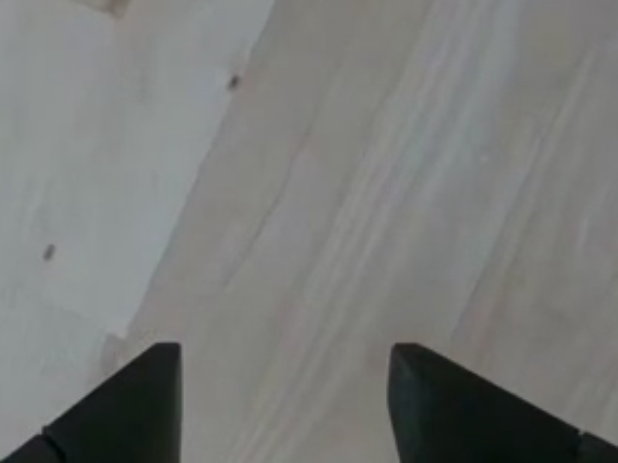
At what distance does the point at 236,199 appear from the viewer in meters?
0.23

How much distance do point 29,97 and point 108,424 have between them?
0.632ft

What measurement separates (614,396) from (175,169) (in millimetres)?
150

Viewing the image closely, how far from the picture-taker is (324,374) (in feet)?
0.73

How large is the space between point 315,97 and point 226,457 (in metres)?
0.12

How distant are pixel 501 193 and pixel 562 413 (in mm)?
67

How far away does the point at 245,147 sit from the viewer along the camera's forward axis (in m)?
0.23

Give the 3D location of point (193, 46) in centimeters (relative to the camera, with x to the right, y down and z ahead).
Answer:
(-3.9, -6.1, 23.3)

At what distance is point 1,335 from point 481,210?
0.16 metres

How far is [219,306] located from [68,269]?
5.4 centimetres

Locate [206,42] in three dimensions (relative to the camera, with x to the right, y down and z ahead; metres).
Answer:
(-0.034, -0.062, 0.233)

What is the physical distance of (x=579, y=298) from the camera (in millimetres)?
216

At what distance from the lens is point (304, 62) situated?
229mm

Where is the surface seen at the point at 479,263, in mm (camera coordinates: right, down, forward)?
(50, 10, 220)

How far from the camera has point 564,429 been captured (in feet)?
0.26

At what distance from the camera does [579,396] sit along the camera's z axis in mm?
214

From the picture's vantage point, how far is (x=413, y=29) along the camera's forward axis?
226mm

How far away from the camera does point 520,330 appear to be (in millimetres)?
217
